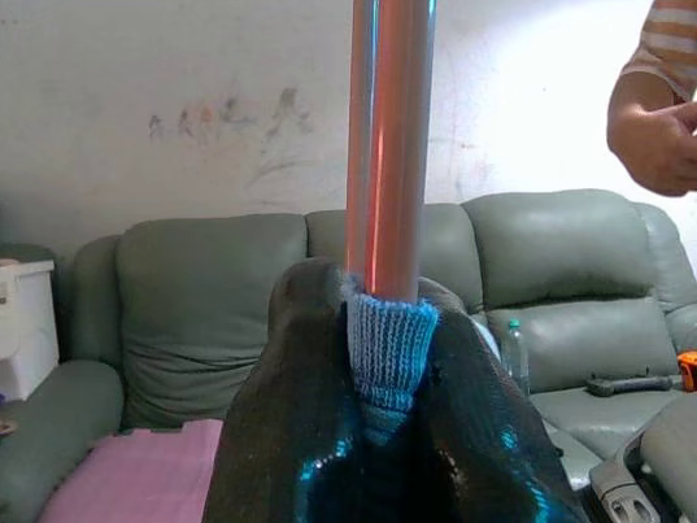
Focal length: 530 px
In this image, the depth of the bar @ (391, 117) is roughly 2.6 inches.
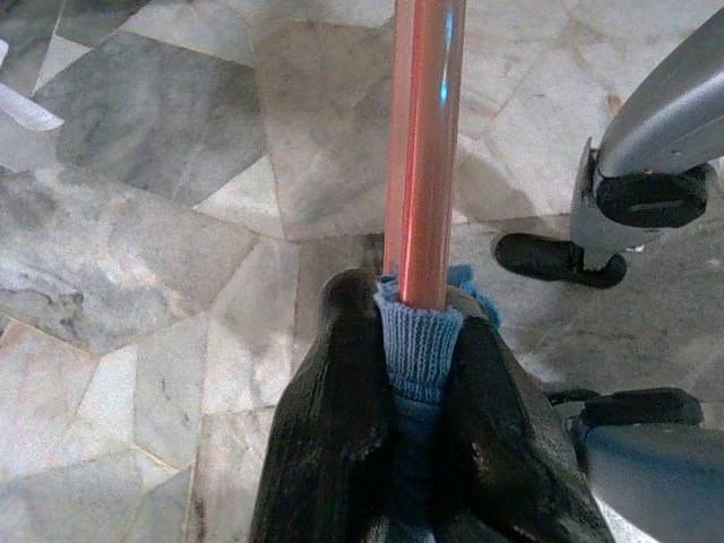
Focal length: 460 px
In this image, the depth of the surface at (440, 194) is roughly 2.5 inches.
